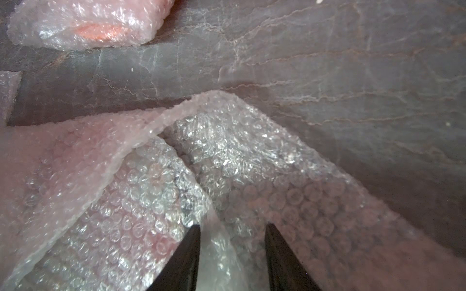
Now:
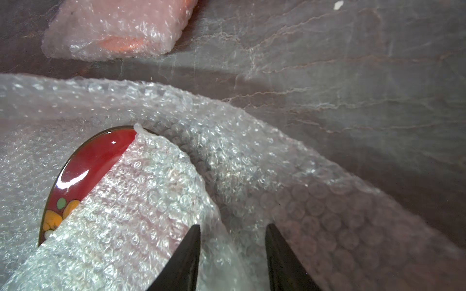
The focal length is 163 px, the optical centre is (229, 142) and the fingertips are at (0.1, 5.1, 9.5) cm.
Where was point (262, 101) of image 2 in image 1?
[246, 94]
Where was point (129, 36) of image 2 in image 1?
[106, 22]
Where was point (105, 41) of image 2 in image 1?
[80, 28]
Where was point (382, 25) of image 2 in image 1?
[361, 20]
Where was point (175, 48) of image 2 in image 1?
[157, 39]
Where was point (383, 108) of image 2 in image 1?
[361, 101]
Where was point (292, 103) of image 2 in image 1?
[275, 96]
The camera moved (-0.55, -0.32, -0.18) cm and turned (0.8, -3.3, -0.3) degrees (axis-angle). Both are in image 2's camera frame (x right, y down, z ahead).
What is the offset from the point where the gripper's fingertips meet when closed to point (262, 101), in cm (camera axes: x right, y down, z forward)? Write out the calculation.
Match in image 1: (246, 94)
Lens distortion: small
Corrected for the turn = (246, 94) rotated by (-0.8, 3.3, 0.3) degrees = (256, 96)
Parallax in x = 256 − 262 = -6 px, too small to triangulate
Depth by eye ≈ 12.7 cm
Right of the camera ≈ 2.5 cm
Down from the camera ≈ -3.0 cm
Offset = (right, down, depth) − fingertips = (2.5, -3.0, 12.7) − (0.1, 5.1, 9.5) = (2.4, -8.1, 3.2) cm
If I closed now, would that point be between the fingertips? no
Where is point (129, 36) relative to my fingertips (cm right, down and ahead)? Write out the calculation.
Match in image 1: (106, 22)
Lens distortion: small
Corrected for the turn = (106, 22) rotated by (-0.8, 3.3, 0.3) degrees = (122, 30)
Parallax in x = 122 − 129 = -7 px, too small to triangulate
Depth by eye ≈ 13.6 cm
Right of the camera ≈ -8.4 cm
Down from the camera ≈ -8.3 cm
Offset = (right, down, depth) − fingertips = (-8.4, -8.3, 13.6) − (0.1, 5.1, 9.5) = (-8.5, -13.4, 4.1) cm
If I closed now, would that point be between the fingertips? no
